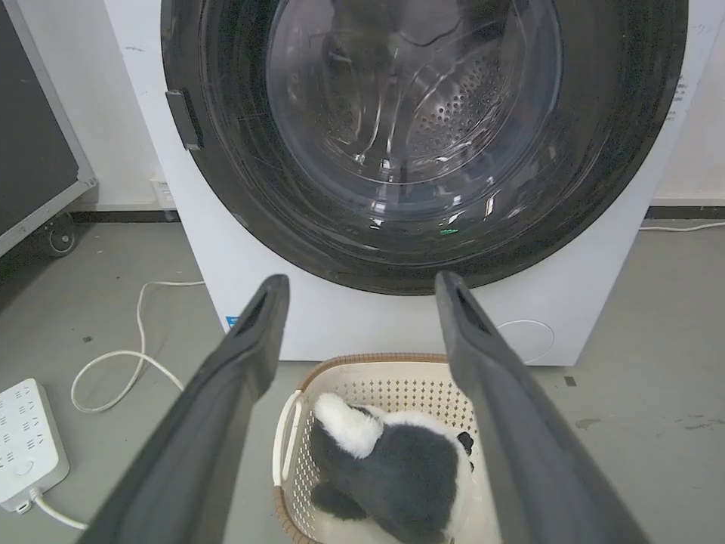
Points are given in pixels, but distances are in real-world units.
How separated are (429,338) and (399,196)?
0.817 feet

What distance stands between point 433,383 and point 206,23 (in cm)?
50.7

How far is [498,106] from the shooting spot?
410 mm

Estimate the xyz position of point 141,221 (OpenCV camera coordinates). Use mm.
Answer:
(-724, -164, 1208)

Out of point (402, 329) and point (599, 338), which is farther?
point (599, 338)

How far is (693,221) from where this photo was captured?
3.253ft

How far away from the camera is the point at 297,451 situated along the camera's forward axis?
46.5 centimetres

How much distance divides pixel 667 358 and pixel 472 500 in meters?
0.487

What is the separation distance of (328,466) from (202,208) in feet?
1.233

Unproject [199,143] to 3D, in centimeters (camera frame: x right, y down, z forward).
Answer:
(-17.6, -13.9, 39.6)

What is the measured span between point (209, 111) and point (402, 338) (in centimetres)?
42.7

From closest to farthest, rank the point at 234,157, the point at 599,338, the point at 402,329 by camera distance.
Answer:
the point at 234,157 < the point at 402,329 < the point at 599,338

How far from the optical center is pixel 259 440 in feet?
1.955

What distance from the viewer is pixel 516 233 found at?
0.422 meters

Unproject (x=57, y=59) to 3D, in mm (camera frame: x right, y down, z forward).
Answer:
(-789, -549, 914)

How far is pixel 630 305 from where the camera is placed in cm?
77.2

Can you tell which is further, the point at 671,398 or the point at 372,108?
the point at 671,398

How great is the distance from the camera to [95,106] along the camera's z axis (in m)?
0.986

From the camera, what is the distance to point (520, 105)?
1.320 feet

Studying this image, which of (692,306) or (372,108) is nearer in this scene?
(372,108)

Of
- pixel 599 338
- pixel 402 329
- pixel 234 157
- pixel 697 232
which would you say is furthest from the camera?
pixel 697 232

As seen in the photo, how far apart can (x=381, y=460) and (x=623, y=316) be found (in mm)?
622

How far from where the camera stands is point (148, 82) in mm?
392
